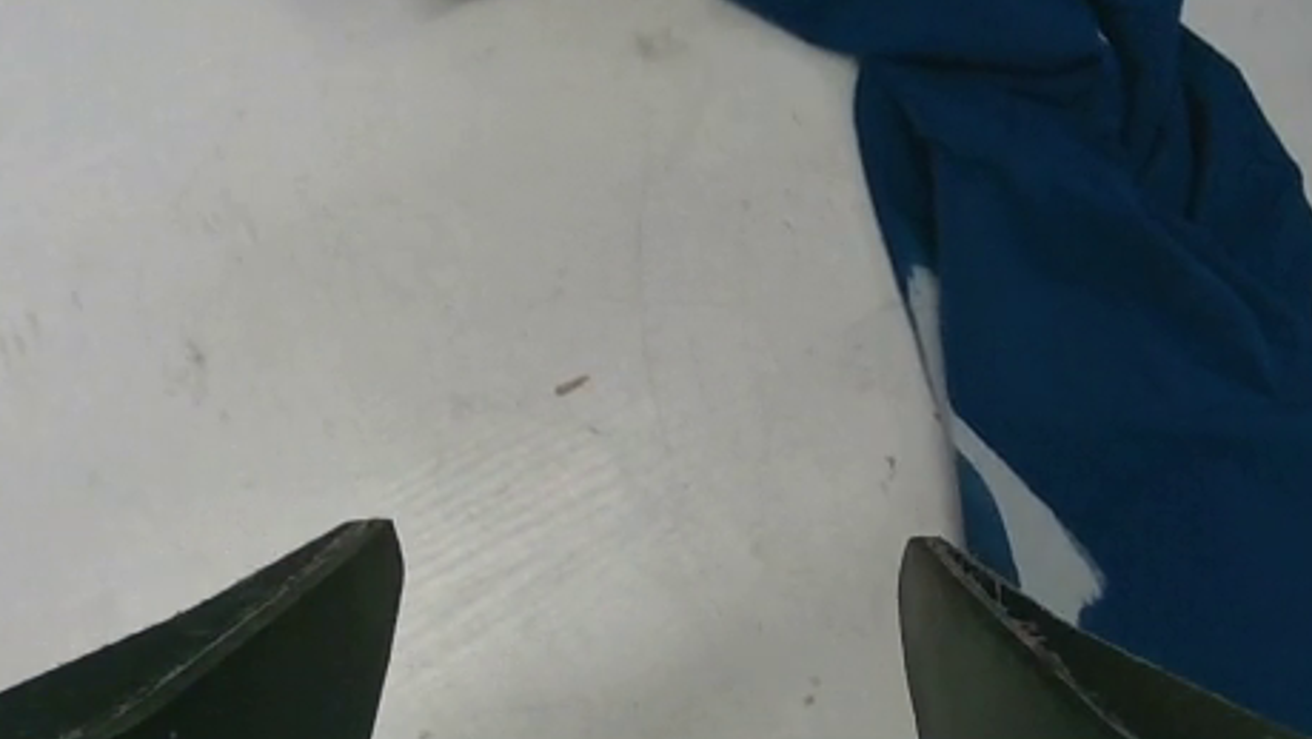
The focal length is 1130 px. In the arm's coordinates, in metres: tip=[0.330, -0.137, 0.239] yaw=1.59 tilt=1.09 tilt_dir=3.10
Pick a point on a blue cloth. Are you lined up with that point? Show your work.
Blue cloth: at (1102, 232)
Where the gripper would land if it went straight down: (597, 620)
Error right in the picture ~ 0.171 m
Error up in the picture ~ 0.134 m
Picture right, in the arm's axes = (cos(yaw), sin(yaw)) = (cos(1.59), sin(1.59)) = (-0.019, 1.000)
Picture up, in the arm's axes = (-sin(yaw), cos(yaw)) = (-1.000, -0.019)
Move = error right * picture right + error up * picture up = 0.171 * (-0.019, 1.000) + 0.134 * (-1.000, -0.019) = (-0.137, 0.168) m
Goal = tip + move = (0.330, -0.137) + (-0.137, 0.168) = (0.193, 0.031) m
Length of the move = sqrt((-0.137)**2 + 0.168**2) = 0.217 m
Lined up (within 0.02 m)? 0.217 >= 0.02, so no
